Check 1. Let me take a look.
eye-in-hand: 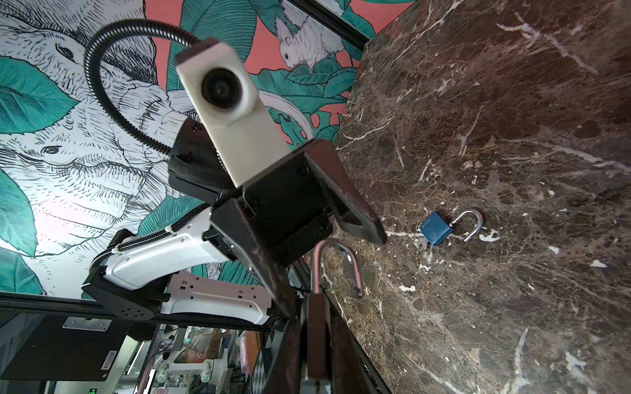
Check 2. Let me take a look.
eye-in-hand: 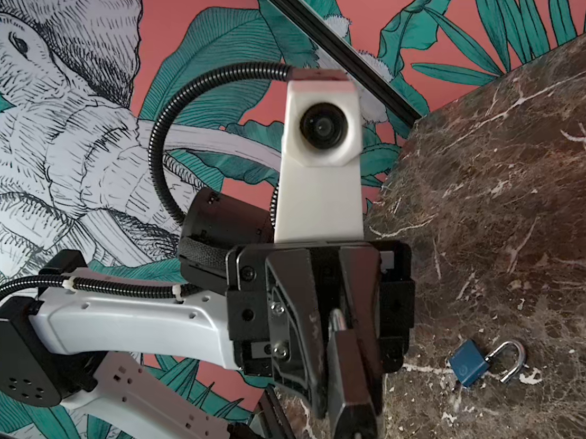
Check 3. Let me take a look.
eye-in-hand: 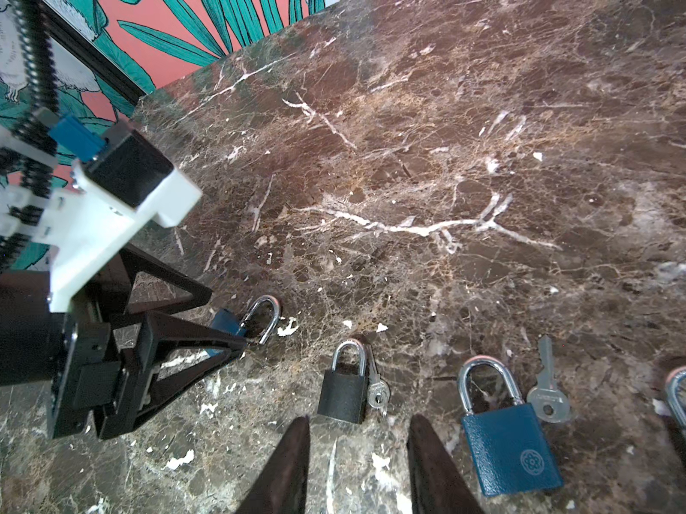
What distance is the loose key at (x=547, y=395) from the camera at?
150 millimetres, roughly.

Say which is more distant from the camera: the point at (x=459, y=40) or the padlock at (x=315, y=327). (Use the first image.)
The point at (x=459, y=40) is farther.

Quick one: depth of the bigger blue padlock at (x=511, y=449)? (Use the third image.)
Its depth is about 139 millimetres.

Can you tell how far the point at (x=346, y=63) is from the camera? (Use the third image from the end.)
It's roughly 781 millimetres from the lens.

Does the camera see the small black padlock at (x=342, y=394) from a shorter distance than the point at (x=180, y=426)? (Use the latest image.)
Yes.

